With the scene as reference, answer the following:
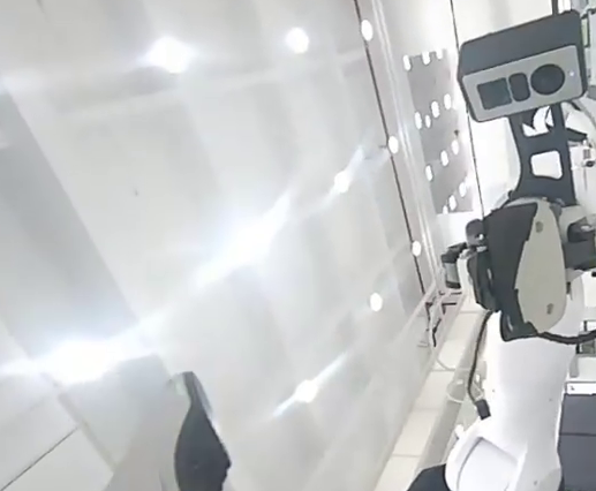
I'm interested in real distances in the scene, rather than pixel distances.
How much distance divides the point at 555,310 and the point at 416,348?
579.1 cm

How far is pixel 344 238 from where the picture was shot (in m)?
5.055

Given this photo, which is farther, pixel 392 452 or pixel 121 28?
pixel 392 452

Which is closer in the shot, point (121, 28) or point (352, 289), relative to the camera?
point (121, 28)

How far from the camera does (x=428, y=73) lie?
6322mm

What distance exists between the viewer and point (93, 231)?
11.135ft

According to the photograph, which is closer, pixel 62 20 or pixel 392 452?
pixel 62 20

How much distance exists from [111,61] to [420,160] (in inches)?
134.79

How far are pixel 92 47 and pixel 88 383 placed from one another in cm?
188.8

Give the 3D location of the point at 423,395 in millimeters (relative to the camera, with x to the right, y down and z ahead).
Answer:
(1443, 1734, 5607)

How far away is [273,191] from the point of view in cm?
446.6

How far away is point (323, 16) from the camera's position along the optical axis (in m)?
5.256

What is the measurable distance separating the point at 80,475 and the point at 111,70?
2.312m

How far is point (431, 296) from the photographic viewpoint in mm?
6135

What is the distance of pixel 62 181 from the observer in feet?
10.952

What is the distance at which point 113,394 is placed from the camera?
10.762ft

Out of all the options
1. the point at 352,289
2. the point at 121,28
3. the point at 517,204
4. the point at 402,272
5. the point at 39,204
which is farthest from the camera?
the point at 402,272

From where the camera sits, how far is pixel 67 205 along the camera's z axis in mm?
3332

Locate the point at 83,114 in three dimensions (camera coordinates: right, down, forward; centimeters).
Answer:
(-107.6, -65.5, 347.8)

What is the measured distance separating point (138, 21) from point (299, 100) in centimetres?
138.3

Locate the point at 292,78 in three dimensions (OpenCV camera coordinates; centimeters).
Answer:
(4.7, -134.4, 482.9)

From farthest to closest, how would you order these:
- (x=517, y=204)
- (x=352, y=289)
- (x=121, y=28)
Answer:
(x=352, y=289) > (x=121, y=28) > (x=517, y=204)

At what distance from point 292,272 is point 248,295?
51.7 cm
